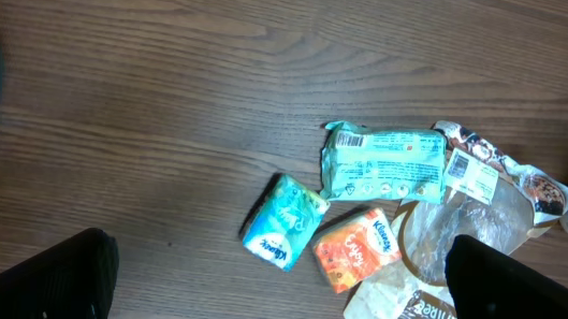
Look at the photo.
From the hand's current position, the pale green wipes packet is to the right.
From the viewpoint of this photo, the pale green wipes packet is 33.1 centimetres away.
